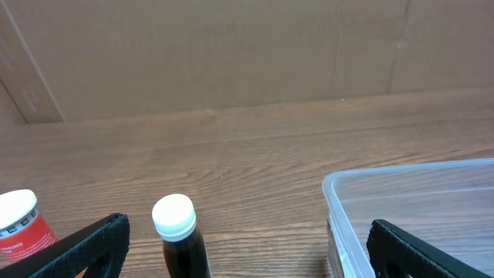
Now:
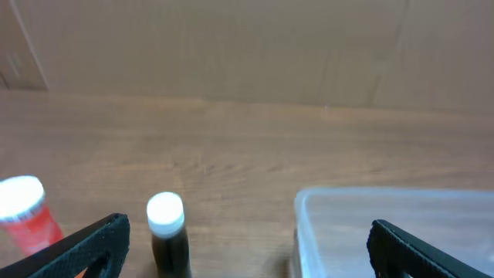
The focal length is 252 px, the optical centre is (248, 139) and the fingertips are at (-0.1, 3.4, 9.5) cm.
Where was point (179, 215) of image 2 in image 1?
[190, 216]
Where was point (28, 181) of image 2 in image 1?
[22, 193]
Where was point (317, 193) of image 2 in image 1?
[346, 175]
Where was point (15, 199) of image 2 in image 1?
[7, 211]
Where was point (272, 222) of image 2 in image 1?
[300, 219]
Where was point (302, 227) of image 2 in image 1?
[335, 216]
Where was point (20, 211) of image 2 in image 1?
[9, 224]
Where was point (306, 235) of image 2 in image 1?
[342, 225]
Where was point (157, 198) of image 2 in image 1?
[164, 201]
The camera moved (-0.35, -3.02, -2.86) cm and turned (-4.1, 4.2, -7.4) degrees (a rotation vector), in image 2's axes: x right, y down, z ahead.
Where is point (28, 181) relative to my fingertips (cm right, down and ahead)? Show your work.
Match in image 1: (22, 193)
Lens distortion: small
Without the rotation = (22, 193) rotated by (4.1, -4.2, 7.4) degrees = (-16, 145)
Disparity in x = -16 - 28 = -44 px
Pixels from centre = -16 - 248 = -264 px
Depth = (focal length * move right - pixels from centre * move ahead) / disparity = (252 * (-0.35) - (-264) * (-2.86)) / (-44) = (-88.2 - 755.04) / (-44) = -843.24 / (-44) = 19.2 cm
Right of the camera ~ -17.0 cm
Down from the camera ~ 3.2 cm
From the fingertips = (right, down, depth) - fingertips = (-17.0, 3.2, 19.2) - (-0.1, 3.4, 9.5) = (-16.9, -0.2, 9.7) cm
Between the fingers? no
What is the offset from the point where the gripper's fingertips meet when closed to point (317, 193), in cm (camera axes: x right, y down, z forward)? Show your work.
Match in image 1: (346, 175)
Lens distortion: small
Without the rotation = (346, 175) rotated by (4.1, -4.2, 7.4) degrees = (320, 167)
Disparity in y = 167 - 193 = -26 px
Pixels from centre = 167 - 139 = 28 px
Depth = (focal length * move down - pixels from centre * move ahead) / disparity = (252 * (-3.02) - 28 * (-2.86)) / (-26) = (-761.04 - (-80.08)) / (-26) = -680.96 / (-26) = 26.2 cm
Right of the camera = (x - centre x) * depth / focal length = (317 - 248) * 26.2 / 252 = 7.2 cm
Down from the camera = (y - centre y) * depth / focal length = (193 - 139) * 26.2 / 252 = 5.6 cm
From the fingertips = (right, down, depth) - fingertips = (7.2, 5.6, 26.2) - (-0.1, 3.4, 9.5) = (7.3, 2.2, 16.7) cm
Between the fingers? no
